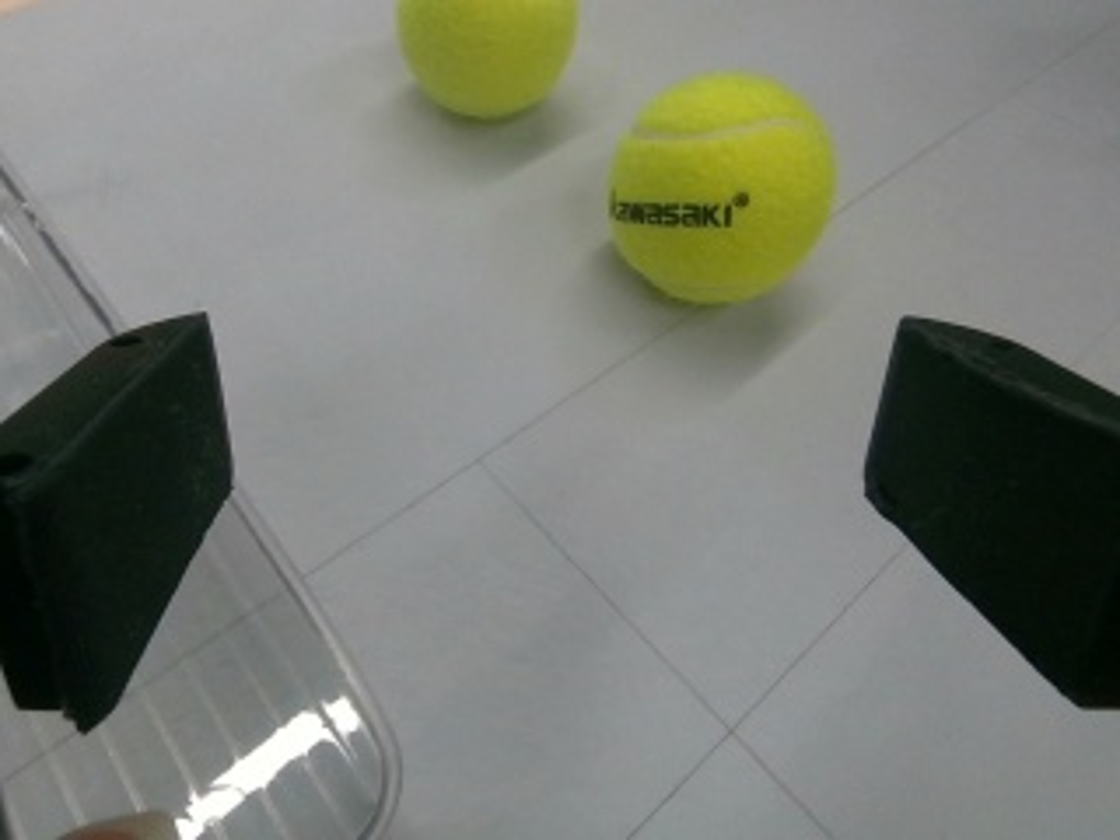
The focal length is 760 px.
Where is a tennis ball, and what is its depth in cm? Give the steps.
Pixel: (726, 159)
Edges: (722, 75), (722, 302)
Size in the image = 302 - 75 = 227 px
Real size ~ 6.2 cm
Depth = focal length * real size / size in the image = 760 * 6.2 / 227 = 20.8 cm
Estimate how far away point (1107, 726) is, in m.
0.179
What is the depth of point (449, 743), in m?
0.167
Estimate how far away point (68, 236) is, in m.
0.245
